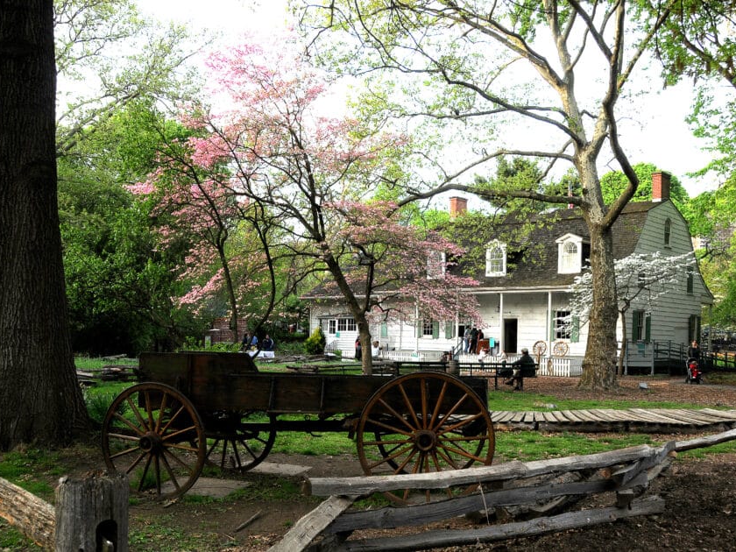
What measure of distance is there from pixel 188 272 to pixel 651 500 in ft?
54.5

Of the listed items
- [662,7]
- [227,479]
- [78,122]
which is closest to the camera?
[227,479]

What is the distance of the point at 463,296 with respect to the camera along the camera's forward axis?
21396 mm

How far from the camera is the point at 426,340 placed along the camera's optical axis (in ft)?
113

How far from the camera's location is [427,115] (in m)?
18.8

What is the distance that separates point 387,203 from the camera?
17.6m

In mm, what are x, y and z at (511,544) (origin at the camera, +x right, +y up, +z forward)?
(1126, -2110, 5213)

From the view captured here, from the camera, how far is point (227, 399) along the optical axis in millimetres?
6544

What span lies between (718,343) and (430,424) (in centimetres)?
5771

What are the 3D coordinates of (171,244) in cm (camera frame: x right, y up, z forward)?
(-771, 126, 2630)

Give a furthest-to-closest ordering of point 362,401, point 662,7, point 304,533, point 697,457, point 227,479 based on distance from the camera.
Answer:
point 662,7 > point 697,457 > point 227,479 > point 362,401 > point 304,533

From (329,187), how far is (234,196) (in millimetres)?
2424

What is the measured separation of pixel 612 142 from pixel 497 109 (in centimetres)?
348

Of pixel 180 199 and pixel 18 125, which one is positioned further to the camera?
pixel 180 199

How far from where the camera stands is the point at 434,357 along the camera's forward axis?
32848mm

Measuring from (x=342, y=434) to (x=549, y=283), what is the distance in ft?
65.2

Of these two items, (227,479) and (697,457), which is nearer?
(227,479)

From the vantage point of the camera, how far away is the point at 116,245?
84.0 feet

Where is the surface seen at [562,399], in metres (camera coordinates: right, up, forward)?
(4.94, -3.16, 16.87)

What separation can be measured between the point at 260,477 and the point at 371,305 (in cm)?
1246

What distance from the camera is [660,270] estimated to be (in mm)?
25825

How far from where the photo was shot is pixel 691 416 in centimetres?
1148

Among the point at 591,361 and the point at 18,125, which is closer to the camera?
the point at 18,125
